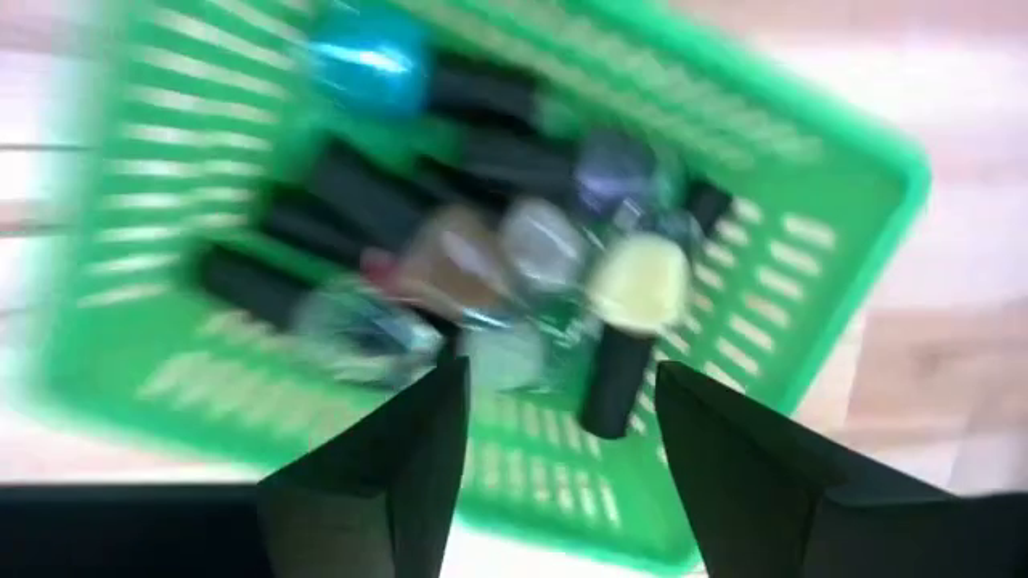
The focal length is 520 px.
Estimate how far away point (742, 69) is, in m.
0.09
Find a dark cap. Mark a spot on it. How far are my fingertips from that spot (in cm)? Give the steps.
Where the fingertips would meet: at (565, 381), depth ≈ 10.9 cm
Dark cap: at (606, 386), depth ≈ 13.7 cm
Forward = object depth − fingertip depth = 13.7 − 10.9 = 2.8 cm
Right of the fingertips ≈ 1.3 cm
Down from the fingertips ≈ 0.6 cm
Distance = √(forward² + right² + down²) = √(2.8² + 1.3² + 0.6²) = 3.1 cm
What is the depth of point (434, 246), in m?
0.12
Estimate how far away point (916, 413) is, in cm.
18.9
